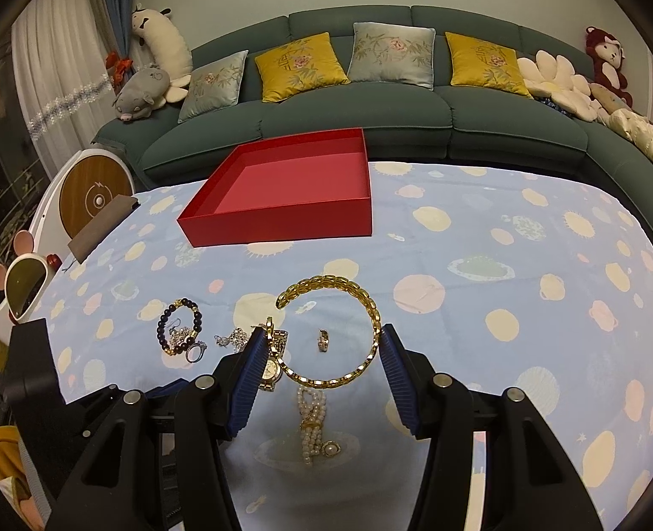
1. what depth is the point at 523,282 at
The camera is 21 centimetres from the point at 523,282.
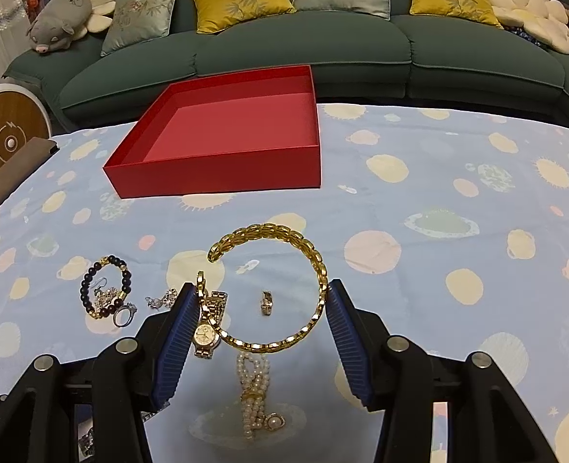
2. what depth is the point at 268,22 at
The camera is 90 centimetres from the point at 268,22.
